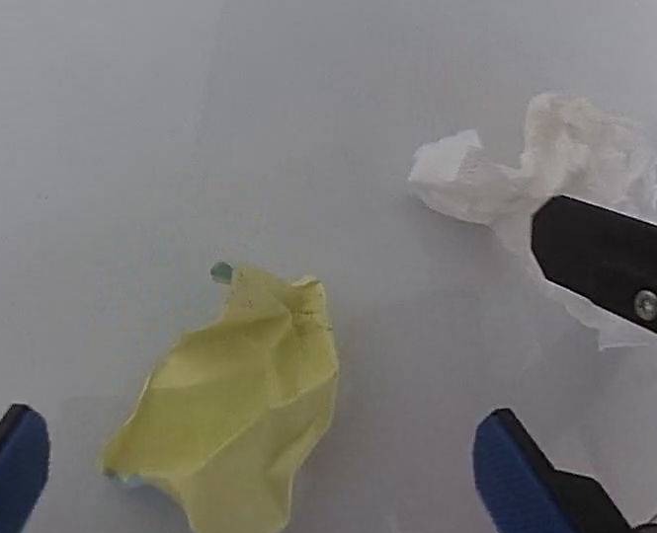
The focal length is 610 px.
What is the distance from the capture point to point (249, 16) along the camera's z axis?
0.172 m

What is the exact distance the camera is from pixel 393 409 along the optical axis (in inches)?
5.85

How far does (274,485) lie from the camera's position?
0.389 feet

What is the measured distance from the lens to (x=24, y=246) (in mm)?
134

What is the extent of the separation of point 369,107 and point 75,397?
11.3cm

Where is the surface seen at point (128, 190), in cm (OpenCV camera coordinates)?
(-5.0, -1.9, 14.5)

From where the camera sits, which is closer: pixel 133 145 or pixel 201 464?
pixel 201 464

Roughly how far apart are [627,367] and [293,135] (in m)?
0.125

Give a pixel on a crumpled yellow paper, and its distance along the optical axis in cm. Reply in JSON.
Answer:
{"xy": [239, 412], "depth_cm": 11.7}

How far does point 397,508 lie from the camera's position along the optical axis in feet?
0.464

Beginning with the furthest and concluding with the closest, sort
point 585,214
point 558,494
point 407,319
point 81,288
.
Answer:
point 407,319
point 81,288
point 585,214
point 558,494

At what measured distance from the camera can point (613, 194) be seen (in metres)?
0.159

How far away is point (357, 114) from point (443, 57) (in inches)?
1.63

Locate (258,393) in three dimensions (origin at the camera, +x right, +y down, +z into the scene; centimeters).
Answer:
(-1.4, 2.6, 12.0)

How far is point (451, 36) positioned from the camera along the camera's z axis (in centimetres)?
19.2

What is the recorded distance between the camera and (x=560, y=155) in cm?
15.1

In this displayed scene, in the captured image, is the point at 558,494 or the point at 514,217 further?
the point at 514,217

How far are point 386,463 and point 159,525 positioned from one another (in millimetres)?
56
